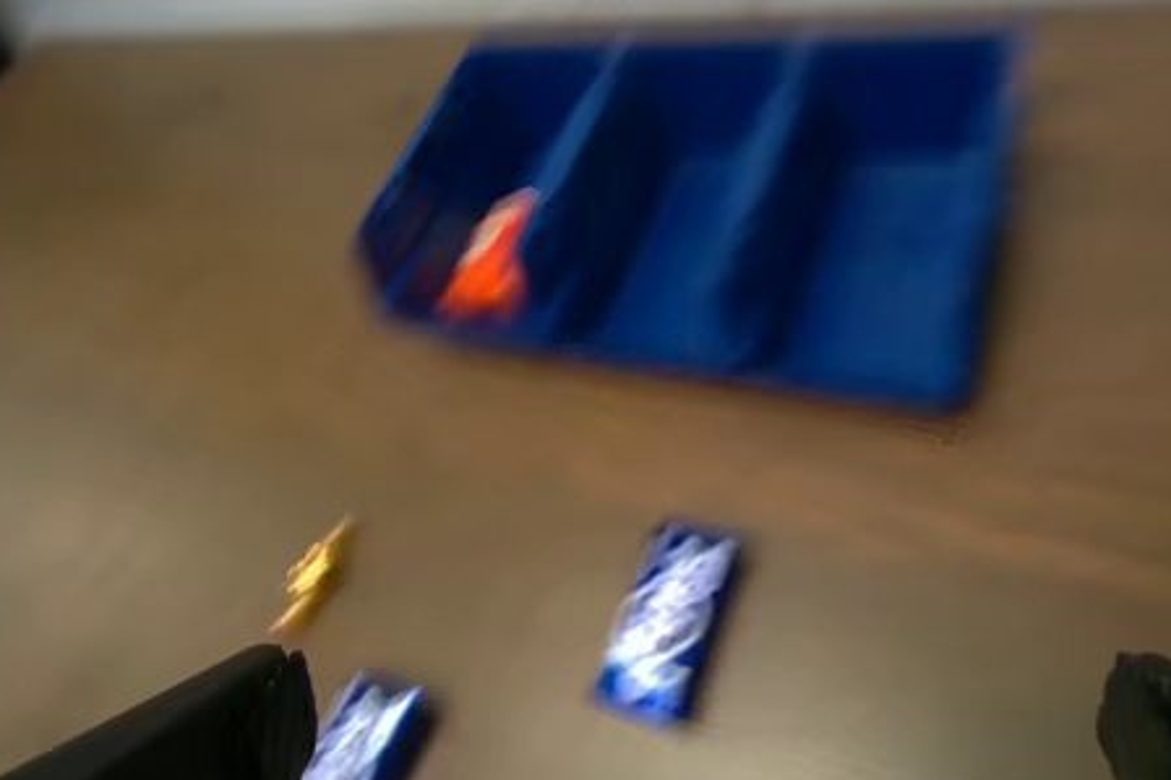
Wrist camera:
Question: From the camera, which is not to the right of the other, the blue candy packet seen at (374,734) or the blue rectangular mint pack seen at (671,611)?
Answer: The blue candy packet

Question: In a horizontally flipped copy of this photo, which side of the blue candy packet seen at (374,734) would the blue rectangular mint pack be on: left or right?
Answer: Left

